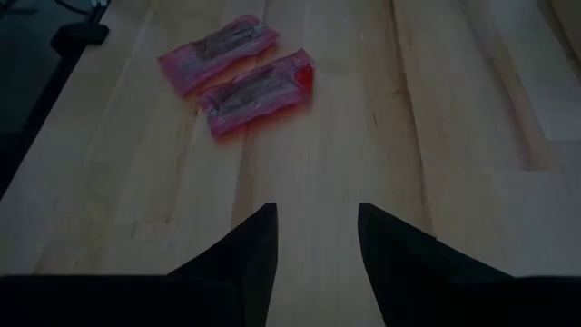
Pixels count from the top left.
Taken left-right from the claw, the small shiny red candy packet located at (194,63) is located 0.106m left.
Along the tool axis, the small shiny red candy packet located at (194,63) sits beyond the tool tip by 0.206m.
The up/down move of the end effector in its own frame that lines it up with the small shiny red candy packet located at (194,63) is 0.049m up.
